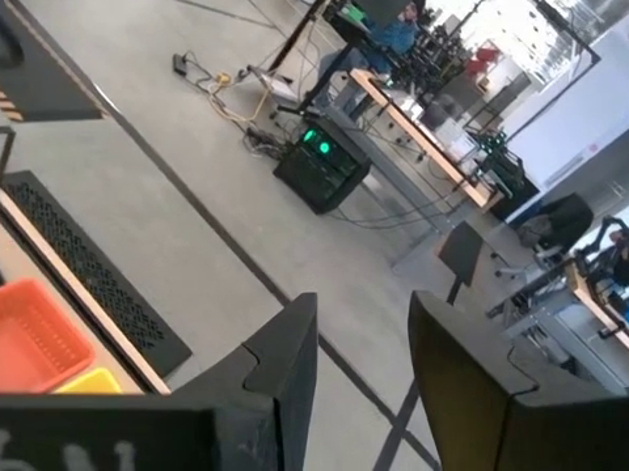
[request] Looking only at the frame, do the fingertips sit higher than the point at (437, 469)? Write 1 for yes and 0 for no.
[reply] 1
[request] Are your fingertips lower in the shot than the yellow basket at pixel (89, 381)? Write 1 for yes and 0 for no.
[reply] 0
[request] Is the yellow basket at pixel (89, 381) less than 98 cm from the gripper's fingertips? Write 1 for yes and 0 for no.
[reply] 1
